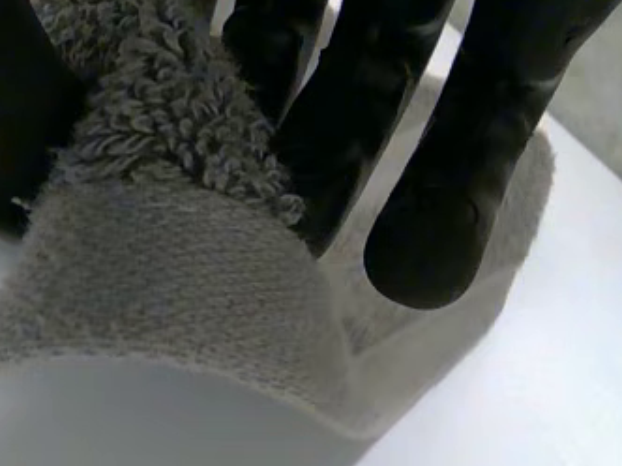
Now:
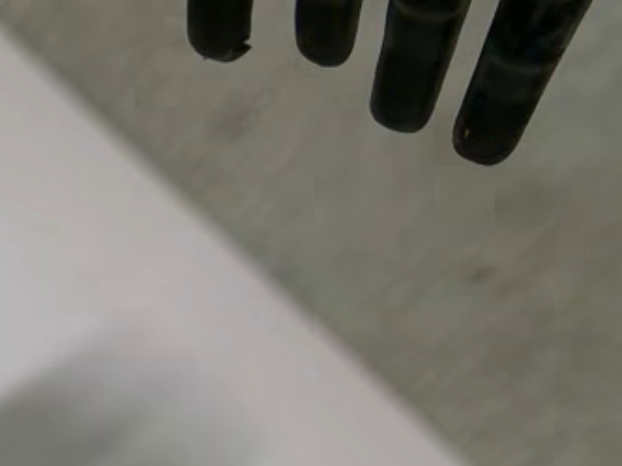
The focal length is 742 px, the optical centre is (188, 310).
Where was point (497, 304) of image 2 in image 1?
out of view
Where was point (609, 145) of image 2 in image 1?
out of view
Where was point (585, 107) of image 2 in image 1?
out of view
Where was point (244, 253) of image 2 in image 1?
[592, 150]
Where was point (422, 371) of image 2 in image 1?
out of view
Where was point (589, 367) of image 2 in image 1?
out of view
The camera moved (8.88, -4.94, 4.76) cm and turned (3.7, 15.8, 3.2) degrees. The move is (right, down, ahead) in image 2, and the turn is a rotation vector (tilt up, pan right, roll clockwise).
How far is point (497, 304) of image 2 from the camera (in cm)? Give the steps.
Match in image 1: out of view, so can't triangulate
Depth: about 49.5 cm
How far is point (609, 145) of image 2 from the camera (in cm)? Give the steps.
Match in image 1: out of view, so can't triangulate
Depth: about 44.4 cm
